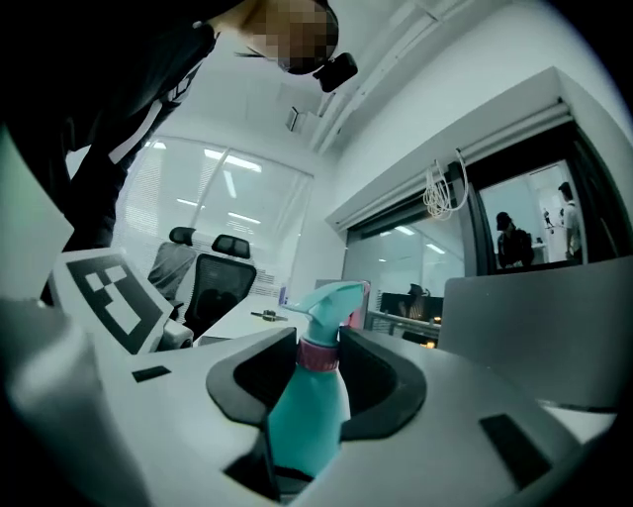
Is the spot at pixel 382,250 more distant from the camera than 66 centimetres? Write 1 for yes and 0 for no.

1

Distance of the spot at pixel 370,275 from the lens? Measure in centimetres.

~165.8 centimetres

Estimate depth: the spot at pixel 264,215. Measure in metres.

~1.621 metres

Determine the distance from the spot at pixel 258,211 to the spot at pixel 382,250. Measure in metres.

~1.450 metres

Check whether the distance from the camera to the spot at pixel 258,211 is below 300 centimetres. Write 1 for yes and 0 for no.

1

